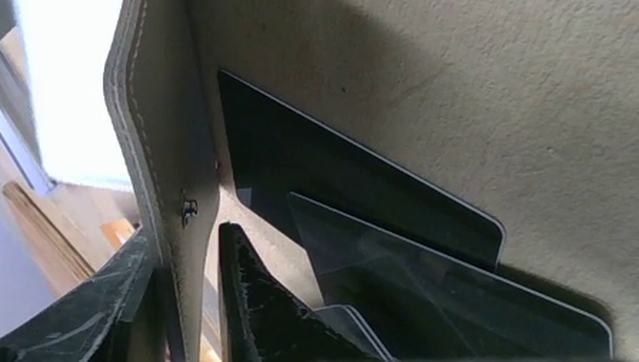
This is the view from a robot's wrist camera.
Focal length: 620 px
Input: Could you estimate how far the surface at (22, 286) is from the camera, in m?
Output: ~0.768 m
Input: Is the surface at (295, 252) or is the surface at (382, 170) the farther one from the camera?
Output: the surface at (295, 252)
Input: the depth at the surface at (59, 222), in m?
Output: ~0.457 m
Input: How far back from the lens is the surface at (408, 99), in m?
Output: ~0.125 m
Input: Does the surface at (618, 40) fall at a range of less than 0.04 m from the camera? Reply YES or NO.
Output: NO
